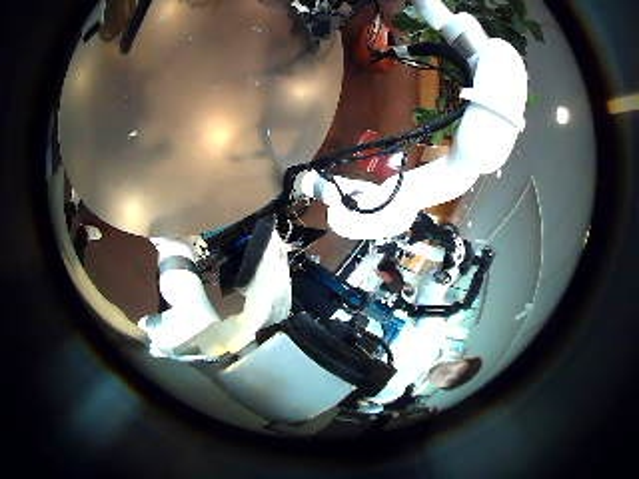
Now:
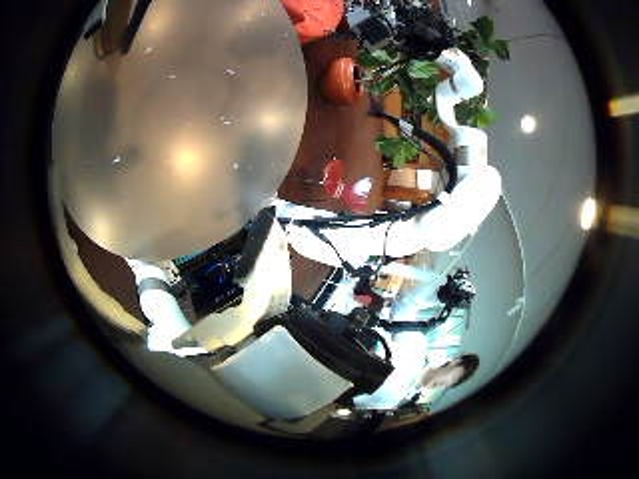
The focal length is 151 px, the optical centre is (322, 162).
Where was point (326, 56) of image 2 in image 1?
[358, 22]
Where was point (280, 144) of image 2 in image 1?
[314, 111]
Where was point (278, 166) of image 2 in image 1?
[311, 139]
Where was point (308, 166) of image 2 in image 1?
[343, 137]
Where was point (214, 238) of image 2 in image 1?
[245, 212]
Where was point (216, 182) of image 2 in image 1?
[246, 153]
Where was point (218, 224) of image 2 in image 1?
[249, 197]
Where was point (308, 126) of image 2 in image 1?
[344, 95]
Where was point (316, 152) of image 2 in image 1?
[352, 123]
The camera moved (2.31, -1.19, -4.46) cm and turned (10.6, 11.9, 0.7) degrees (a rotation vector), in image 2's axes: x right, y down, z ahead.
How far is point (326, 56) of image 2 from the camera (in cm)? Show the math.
In image 1: (358, 22)
Lens distortion: too large to triangulate
Depth ~ 199.8 cm
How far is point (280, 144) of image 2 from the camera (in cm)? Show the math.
In image 1: (314, 111)
Lens distortion: small
With the camera's turn undone = (314, 111) rotated by (-10.6, -11.9, -0.7) degrees = (282, 140)
Parallax in y = 140 - 144 = -4 px, too small to triangulate
Depth ~ 51.7 cm
